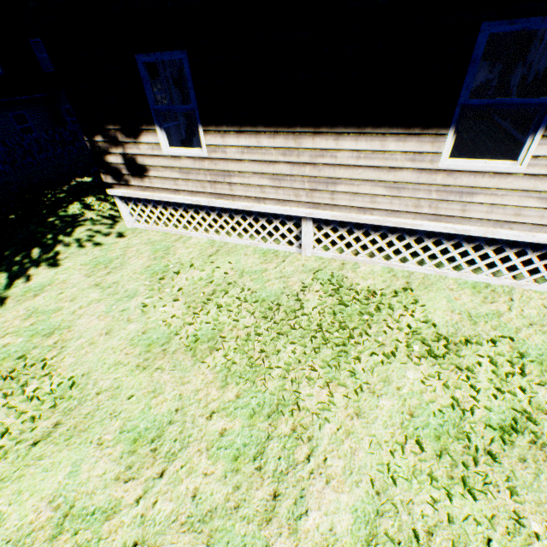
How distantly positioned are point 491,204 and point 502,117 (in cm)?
888

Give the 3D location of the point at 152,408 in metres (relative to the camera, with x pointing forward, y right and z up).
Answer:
(3.47, -1.53, -1.72)

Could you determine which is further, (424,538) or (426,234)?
(426,234)

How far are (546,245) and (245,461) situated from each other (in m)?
5.34

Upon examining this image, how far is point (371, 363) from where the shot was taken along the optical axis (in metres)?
3.79

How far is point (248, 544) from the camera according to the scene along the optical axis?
2.45 meters

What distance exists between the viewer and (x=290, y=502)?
8.75 feet

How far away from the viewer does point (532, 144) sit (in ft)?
11.6

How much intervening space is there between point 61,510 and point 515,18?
6990 millimetres

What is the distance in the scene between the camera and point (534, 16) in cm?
292

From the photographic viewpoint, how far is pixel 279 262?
5.76m

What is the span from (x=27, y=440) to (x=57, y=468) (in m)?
0.63

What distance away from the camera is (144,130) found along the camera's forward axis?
5434 mm

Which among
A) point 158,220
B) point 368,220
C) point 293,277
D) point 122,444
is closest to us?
point 122,444

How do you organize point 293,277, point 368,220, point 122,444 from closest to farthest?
point 122,444
point 368,220
point 293,277

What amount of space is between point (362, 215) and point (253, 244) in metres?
2.53

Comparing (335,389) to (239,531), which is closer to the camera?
(239,531)

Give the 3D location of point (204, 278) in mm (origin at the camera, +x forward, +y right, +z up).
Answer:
(5500, -1384, -95)

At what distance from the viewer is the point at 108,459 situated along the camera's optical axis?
10.0ft

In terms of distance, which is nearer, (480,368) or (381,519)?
(381,519)

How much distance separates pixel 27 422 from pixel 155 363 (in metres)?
1.58

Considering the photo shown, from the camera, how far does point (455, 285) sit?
16.1ft

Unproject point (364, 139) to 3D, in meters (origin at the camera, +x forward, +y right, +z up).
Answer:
(4.18, 1.39, 2.04)
